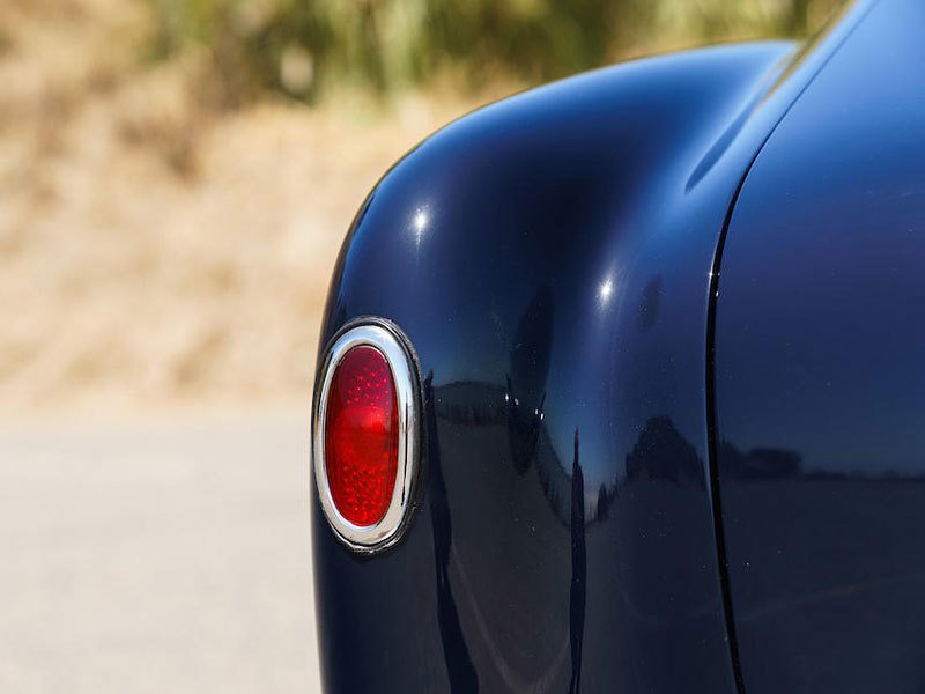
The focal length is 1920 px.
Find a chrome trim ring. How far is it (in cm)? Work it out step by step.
Position in the image: (405, 438)
Endpoints: (370, 552), (375, 318)
Apparent span = √((375 − 370)² + (552 − 318)²) = 234 px
Actual span ≈ 14.0 cm
Distance from the camera = focal length × actual span / apparent span = 1920 × 14.0 / 234 = 114.9 cm
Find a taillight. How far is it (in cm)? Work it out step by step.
Position in the image: (367, 435)
Endpoints: (364, 548), (369, 324)
Apparent span = √((369 − 364)² + (548 − 324)²) = 224 px
Actual span ≈ 13.5 cm
Distance from the camera = focal length × actual span / apparent span = 1920 × 13.5 / 224 = 115.7 cm
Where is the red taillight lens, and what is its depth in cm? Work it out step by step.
Position in the image: (362, 436)
Endpoints: (360, 524), (362, 346)
Apparent span = √((362 − 360)² + (524 − 346)²) = 178 px
Actual span ≈ 10.8 cm
Distance from the camera = focal length × actual span / apparent span = 1920 × 10.8 / 178 = 116.5 cm
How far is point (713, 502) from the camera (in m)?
1.047
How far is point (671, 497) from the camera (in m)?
1.058
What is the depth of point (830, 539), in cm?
102.0
